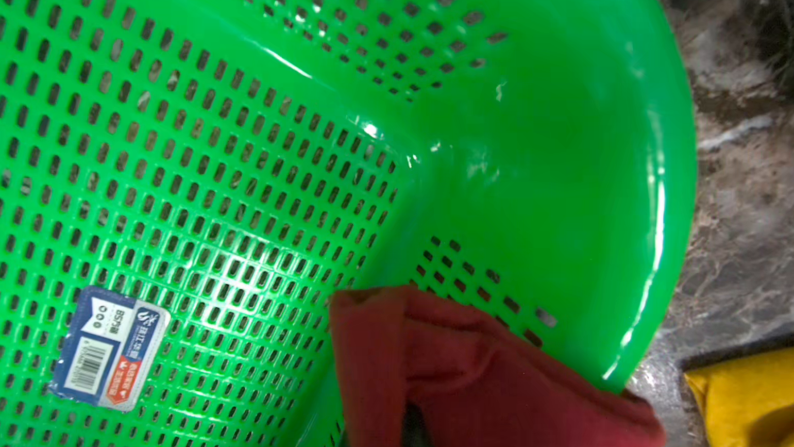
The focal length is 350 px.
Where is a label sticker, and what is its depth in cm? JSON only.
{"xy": [118, 328], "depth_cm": 15.9}
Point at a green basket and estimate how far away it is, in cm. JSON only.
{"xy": [228, 109], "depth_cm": 14.1}
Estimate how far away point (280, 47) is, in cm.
13.3
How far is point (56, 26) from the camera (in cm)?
12.9
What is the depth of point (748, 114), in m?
0.14
